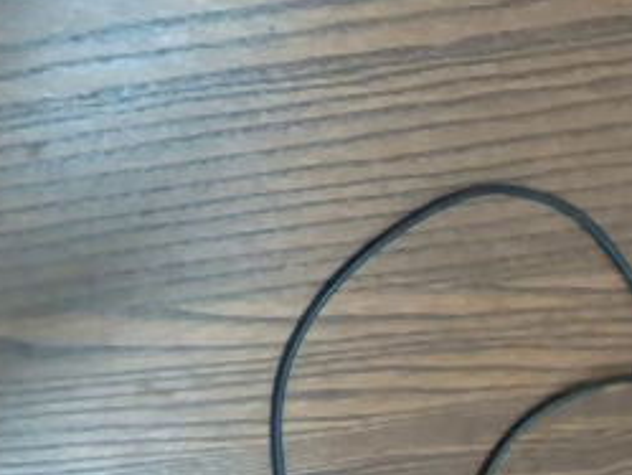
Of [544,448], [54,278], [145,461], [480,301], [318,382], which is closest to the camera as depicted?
[54,278]

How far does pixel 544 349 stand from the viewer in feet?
1.213

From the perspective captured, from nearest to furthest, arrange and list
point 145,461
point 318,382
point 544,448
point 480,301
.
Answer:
point 145,461 < point 318,382 < point 480,301 < point 544,448

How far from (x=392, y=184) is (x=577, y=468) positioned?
0.166m

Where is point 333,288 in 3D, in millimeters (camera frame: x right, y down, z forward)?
(6, 20, 326)

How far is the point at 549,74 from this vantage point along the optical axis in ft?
1.147

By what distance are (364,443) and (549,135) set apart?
0.493ft

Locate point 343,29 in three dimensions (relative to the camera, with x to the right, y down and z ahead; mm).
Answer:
(10, -79, 313)

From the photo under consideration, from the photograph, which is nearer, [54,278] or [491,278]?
[54,278]

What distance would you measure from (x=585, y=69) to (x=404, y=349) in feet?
0.463

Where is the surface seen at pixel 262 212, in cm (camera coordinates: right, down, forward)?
(-2.1, -1.0, 31.1)

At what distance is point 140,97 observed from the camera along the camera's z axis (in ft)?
0.945

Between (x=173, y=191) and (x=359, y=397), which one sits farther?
(x=359, y=397)

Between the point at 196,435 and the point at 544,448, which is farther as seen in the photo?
the point at 544,448

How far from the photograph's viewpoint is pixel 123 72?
0.933ft

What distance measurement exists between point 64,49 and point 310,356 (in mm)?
148

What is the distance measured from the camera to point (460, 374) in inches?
13.98

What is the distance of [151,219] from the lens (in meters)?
0.296

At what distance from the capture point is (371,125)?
0.323 m

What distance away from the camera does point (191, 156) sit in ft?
0.977

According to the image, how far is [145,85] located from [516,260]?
6.80 inches

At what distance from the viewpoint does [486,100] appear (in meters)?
0.340

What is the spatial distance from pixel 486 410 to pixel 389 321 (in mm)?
64
